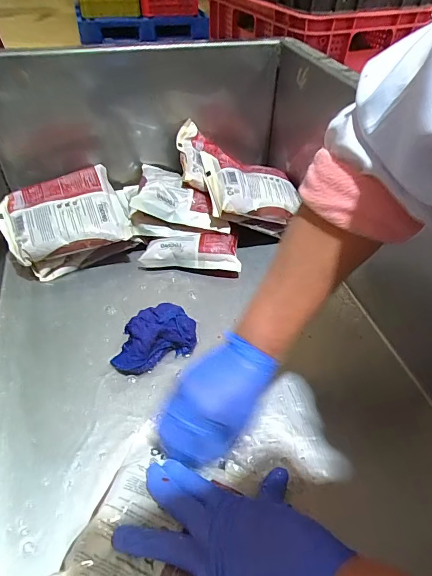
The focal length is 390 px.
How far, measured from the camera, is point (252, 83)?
661 millimetres

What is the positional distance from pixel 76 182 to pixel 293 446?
1.498 ft

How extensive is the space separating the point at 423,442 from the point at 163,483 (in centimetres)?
40.4

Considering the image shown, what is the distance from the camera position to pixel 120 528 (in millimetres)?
301

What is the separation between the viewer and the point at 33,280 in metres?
0.540

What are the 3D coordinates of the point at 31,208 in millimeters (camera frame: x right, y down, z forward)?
(-252, -109, 530)

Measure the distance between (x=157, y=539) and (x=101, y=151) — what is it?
0.599 metres

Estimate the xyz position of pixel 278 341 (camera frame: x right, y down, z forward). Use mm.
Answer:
(55, 48, 345)

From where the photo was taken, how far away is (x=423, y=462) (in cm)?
53.2

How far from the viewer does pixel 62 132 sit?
64.4 centimetres

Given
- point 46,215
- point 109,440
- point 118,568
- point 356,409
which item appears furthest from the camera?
point 356,409

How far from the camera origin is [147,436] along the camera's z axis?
1.263 feet

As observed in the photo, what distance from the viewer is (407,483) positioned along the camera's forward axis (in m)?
0.526

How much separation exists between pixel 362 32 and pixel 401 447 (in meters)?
0.794

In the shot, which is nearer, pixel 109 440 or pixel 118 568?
pixel 118 568

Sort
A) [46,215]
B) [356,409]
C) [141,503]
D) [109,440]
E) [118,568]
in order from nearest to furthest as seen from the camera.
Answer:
[118,568], [141,503], [109,440], [46,215], [356,409]

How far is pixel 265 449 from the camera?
386 millimetres

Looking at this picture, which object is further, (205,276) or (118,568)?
(205,276)

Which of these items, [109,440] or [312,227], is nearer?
[312,227]

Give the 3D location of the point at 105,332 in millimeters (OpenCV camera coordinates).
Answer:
(-138, 55, 483)

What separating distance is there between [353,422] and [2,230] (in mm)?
566

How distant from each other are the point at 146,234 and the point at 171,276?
0.249ft

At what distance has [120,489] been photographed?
329 millimetres
